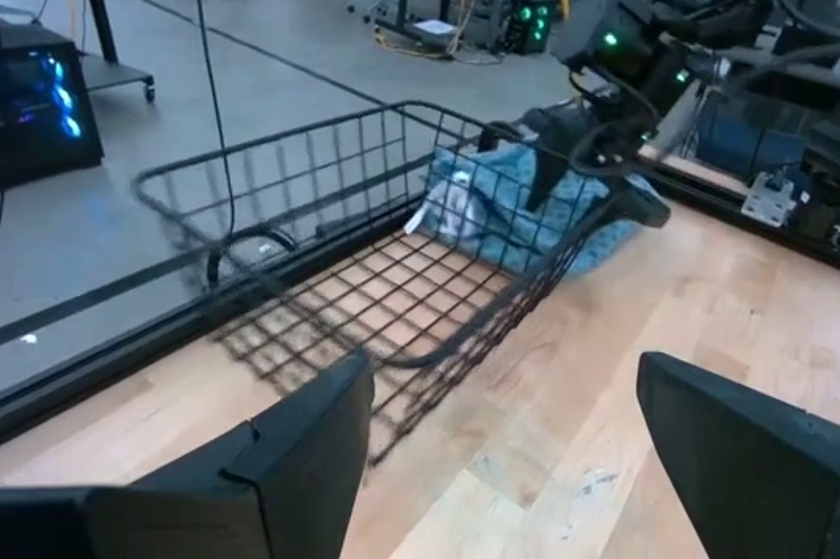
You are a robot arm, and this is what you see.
Question for the scene: gripper goes 50 cm ahead in its facing direction — is the cloth @ <472, 215> still beyond it? (Y/N)
N
